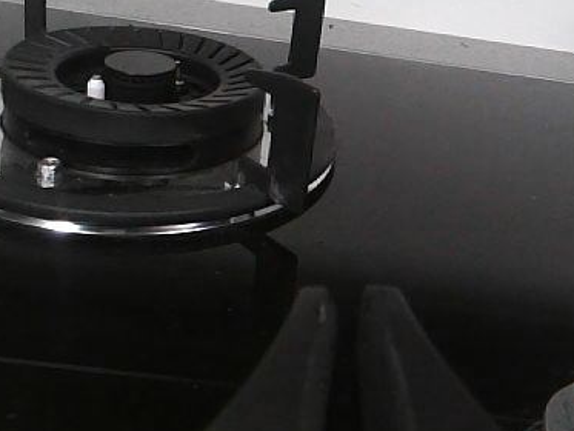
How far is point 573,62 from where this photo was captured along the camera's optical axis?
55.9 cm

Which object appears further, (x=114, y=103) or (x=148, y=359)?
(x=114, y=103)

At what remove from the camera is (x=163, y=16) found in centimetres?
54.7

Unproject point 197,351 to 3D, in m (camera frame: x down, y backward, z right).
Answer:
(0.040, -0.237, -0.026)

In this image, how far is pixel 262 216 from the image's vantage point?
0.302 m

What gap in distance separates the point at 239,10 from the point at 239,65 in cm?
23.5

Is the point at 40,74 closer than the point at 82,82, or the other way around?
the point at 40,74

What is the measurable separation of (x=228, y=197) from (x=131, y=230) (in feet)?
0.125

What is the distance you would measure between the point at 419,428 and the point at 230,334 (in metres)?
0.171

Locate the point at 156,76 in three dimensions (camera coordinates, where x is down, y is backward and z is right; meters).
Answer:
(-0.061, -0.332, -0.057)

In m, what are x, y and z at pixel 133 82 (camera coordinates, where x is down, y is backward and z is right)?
(-0.057, -0.329, -0.066)

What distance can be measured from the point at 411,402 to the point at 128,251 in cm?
20.9

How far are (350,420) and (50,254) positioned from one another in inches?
7.72

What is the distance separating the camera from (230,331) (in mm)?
246

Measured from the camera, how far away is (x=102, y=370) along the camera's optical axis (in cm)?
22.7

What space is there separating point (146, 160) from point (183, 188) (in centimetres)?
1.8

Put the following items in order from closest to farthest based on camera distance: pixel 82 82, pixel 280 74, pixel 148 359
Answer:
pixel 148 359
pixel 280 74
pixel 82 82

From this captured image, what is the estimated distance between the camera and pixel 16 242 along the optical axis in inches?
10.96

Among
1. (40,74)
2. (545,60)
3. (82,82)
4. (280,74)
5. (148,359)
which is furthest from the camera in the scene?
(545,60)

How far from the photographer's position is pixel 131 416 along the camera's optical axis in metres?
0.213

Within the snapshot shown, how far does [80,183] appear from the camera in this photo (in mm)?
302

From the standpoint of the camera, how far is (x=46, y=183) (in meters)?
0.295
